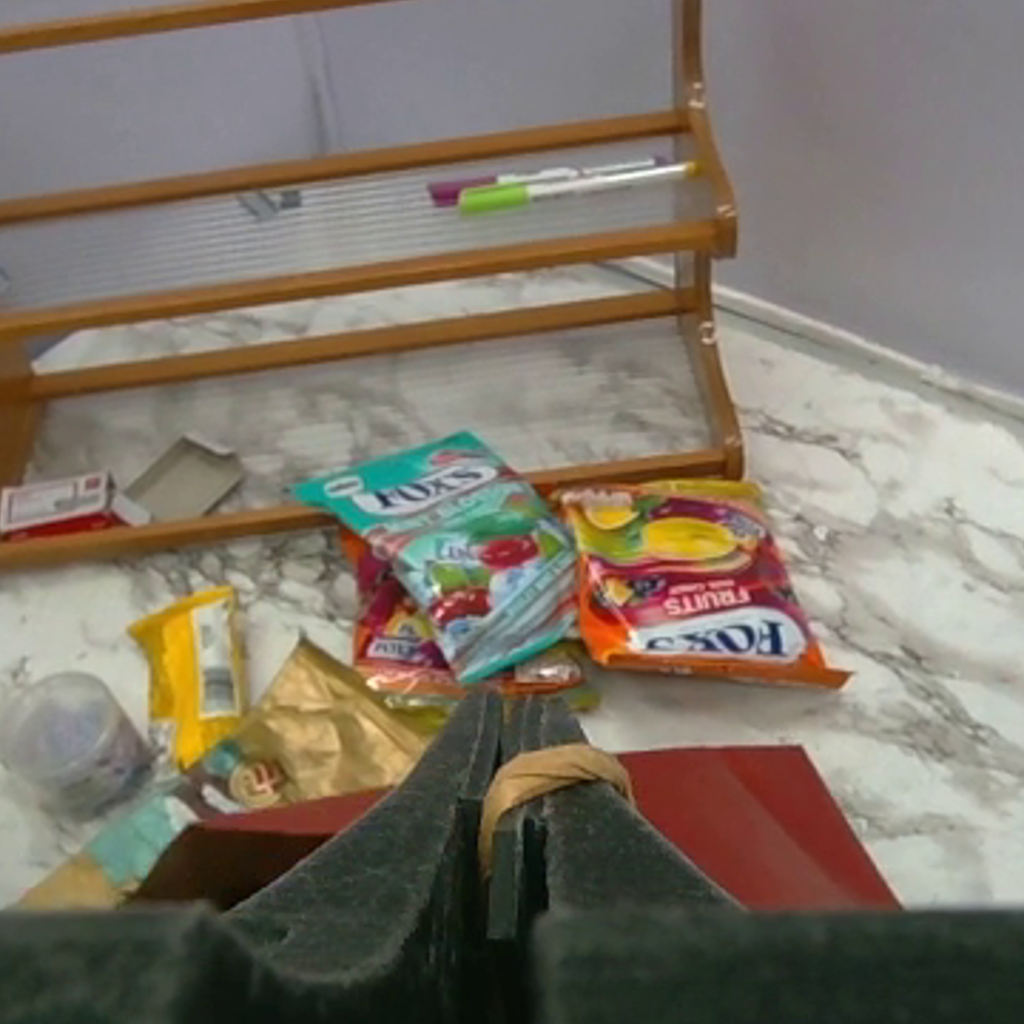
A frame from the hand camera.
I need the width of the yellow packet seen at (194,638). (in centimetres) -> 5.2 centimetres
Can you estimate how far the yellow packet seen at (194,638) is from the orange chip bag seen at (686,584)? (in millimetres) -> 272 millimetres
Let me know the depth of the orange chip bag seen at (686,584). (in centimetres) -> 60.1 centimetres
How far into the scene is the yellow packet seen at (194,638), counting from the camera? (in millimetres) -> 617 millimetres
